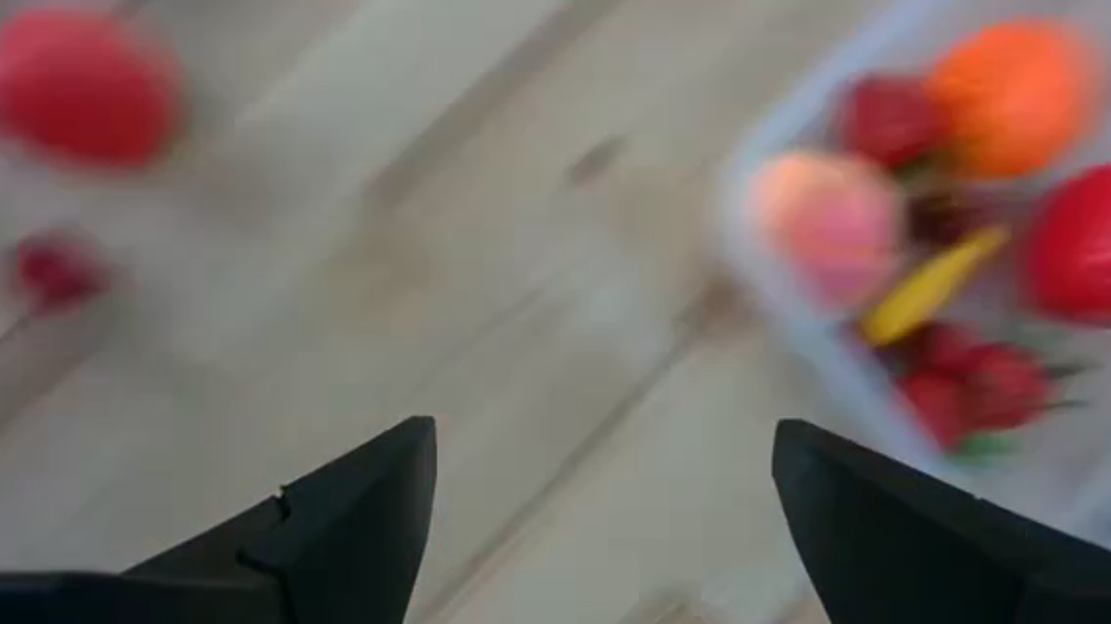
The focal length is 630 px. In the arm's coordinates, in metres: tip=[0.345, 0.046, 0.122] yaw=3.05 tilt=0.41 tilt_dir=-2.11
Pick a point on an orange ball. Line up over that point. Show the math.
Orange ball: pixel (1012, 96)
Going straight down, the gripper lands at: (521, 395)
Offset right in the picture ≈ 0.154 m
Offset up in the picture ≈ 0.097 m
Picture right, in the arm's axes = (cos(yaw), sin(yaw)) = (cos(3.05), sin(3.05)) = (-0.996, 0.091)
Picture up, in the arm's axes = (-sin(yaw), cos(yaw)) = (-0.091, -0.996)
Move = offset right × picture right + offset up × picture up = 0.154 × (-0.996, 0.091) + 0.097 × (-0.091, -0.996) = (-0.162, -0.083) m
New position = tip + move = (0.345, 0.046) + (-0.162, -0.083) = (0.183, -0.037) m
Length of the move = √((-0.162)² + (-0.083)²) = 0.182 m
Lined up before moving (within 0.02 m)? 0.182 ≥ 0.02, so no
